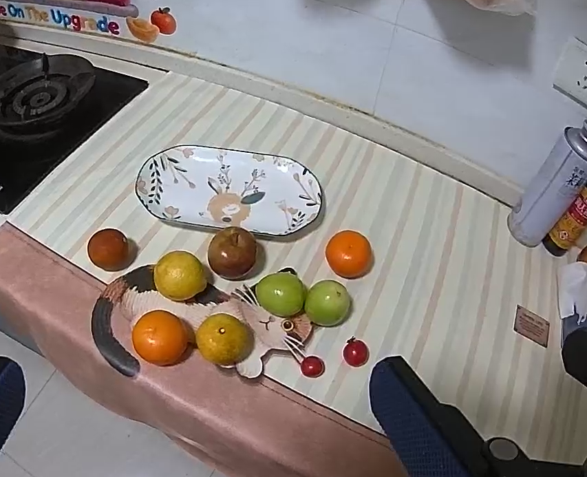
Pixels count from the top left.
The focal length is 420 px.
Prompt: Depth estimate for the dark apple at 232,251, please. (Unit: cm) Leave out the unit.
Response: 52.1

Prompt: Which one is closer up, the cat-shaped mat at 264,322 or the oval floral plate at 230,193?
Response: cat-shaped mat

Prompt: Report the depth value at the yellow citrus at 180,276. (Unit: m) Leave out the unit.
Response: 0.491

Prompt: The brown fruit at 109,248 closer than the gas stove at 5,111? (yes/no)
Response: yes

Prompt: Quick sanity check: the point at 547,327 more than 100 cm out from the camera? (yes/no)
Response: no

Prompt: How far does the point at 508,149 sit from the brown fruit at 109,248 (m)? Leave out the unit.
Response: 0.665

